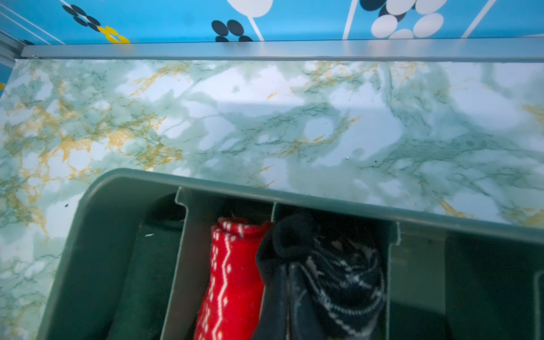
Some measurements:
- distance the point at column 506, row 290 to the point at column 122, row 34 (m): 0.463
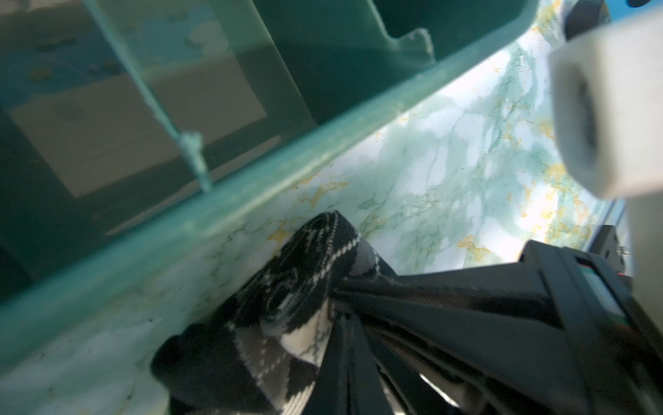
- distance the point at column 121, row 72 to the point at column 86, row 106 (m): 0.017
